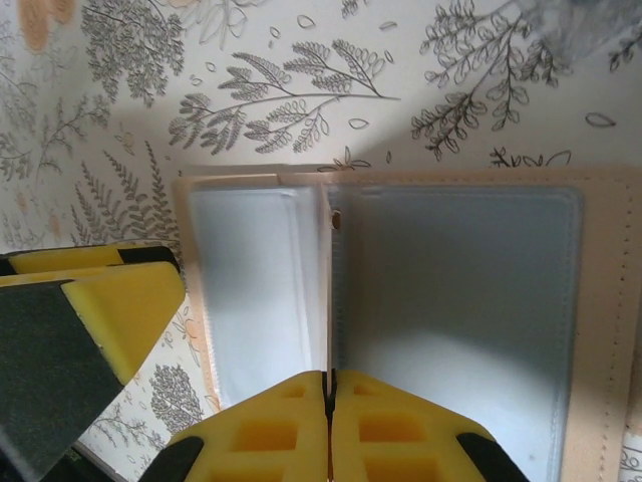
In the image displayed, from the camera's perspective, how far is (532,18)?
0.088m

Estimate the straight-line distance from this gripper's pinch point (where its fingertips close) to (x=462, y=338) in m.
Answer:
0.043

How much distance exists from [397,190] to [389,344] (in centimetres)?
4.9

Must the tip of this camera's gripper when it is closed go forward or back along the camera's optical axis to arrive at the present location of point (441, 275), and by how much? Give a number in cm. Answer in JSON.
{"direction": "forward", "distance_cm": 1.8}

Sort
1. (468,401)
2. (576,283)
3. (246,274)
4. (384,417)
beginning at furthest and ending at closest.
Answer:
(246,274) > (468,401) > (576,283) > (384,417)

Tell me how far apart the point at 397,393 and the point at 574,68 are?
0.260 ft

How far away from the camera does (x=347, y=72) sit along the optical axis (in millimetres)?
118

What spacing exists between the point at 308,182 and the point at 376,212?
28 millimetres

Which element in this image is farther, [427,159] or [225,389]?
[225,389]

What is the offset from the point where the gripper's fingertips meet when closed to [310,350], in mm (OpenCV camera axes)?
(-6, 5, 50)

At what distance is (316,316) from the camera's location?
0.139m

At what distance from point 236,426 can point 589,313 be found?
0.275ft

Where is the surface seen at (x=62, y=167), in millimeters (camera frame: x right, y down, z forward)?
(-166, -47, 247)

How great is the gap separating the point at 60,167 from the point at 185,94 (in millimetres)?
141

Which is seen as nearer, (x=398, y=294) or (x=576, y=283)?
(x=576, y=283)

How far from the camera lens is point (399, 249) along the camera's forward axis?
11.7cm

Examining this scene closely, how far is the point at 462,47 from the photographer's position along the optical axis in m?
0.097

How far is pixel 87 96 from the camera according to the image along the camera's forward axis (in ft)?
0.693

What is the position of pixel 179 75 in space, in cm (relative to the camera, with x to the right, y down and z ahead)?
(-6.1, -6.9, 16.3)

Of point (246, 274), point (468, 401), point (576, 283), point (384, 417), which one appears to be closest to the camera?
point (384, 417)

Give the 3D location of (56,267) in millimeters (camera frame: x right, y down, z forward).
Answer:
(-110, 11, 159)

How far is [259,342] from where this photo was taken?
6.27 inches

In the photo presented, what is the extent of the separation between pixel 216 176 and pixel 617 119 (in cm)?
13.3

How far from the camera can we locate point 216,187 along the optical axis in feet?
0.521

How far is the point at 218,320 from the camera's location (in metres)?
0.173

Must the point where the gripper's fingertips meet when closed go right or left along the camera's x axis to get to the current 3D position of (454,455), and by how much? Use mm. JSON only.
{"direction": "right", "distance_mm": 18}
